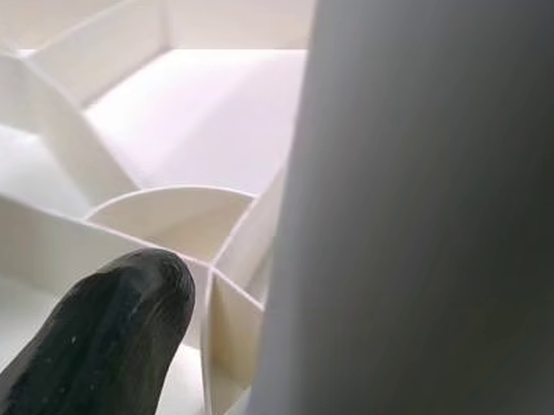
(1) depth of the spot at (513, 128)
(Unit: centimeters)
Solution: Relative to the camera, the spot at (513, 128) sits at a depth of 5.7 centimeters.
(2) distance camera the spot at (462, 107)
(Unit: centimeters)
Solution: Relative to the camera, the spot at (462, 107) sits at a depth of 6.2 centimeters.
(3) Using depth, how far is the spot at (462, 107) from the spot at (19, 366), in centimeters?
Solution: Between the spot at (462, 107) and the spot at (19, 366), the distance is 5.7 centimeters.
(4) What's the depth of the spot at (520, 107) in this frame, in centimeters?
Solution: In camera coordinates, the spot at (520, 107) has a depth of 5.7 centimeters.
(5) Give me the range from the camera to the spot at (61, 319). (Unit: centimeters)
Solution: The spot at (61, 319) sits 6.8 centimeters from the camera.
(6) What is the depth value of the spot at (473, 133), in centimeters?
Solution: From the lens, the spot at (473, 133) is about 6.1 centimeters away.
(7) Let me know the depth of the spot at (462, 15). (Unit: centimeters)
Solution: The range from the camera to the spot at (462, 15) is 6.3 centimeters.
